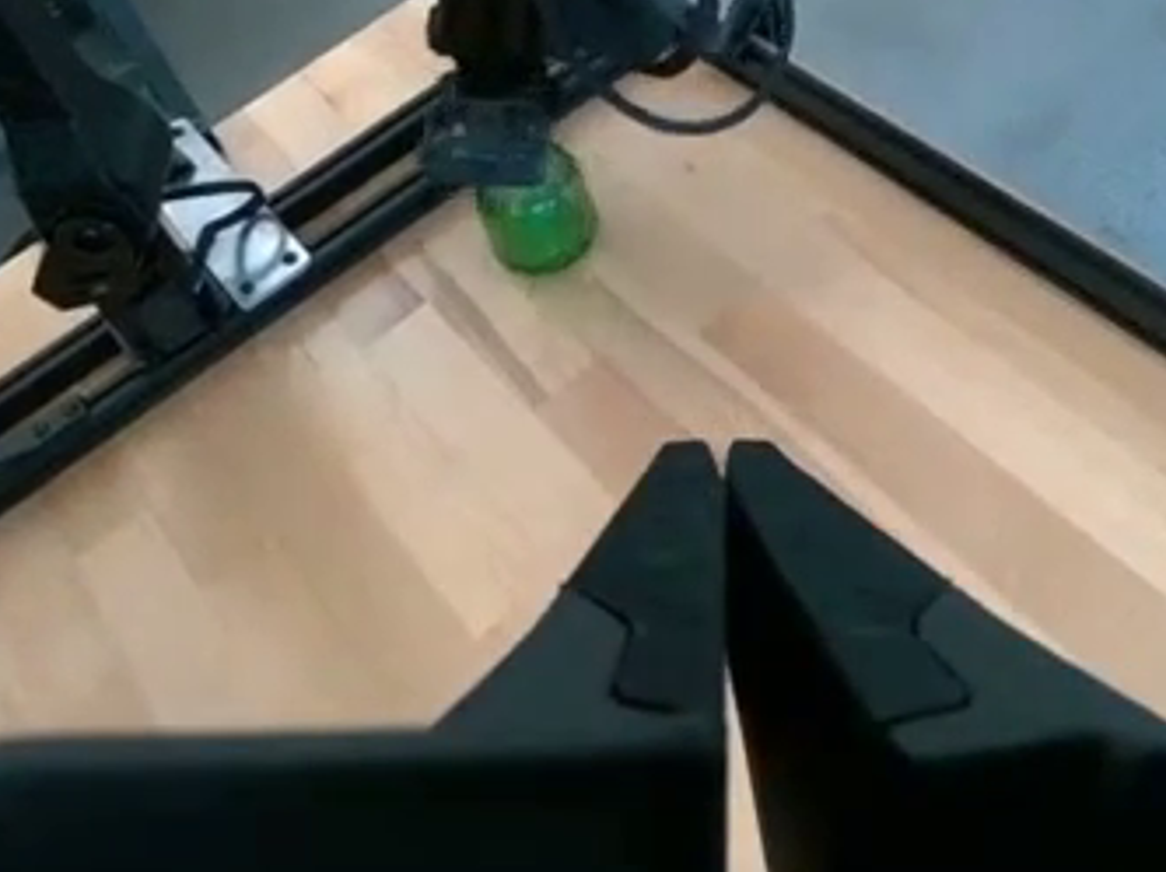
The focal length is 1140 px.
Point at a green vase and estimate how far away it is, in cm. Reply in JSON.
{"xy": [540, 218], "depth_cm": 63.0}
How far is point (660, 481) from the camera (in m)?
0.097
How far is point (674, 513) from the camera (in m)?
0.090
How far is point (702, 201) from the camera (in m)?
0.669
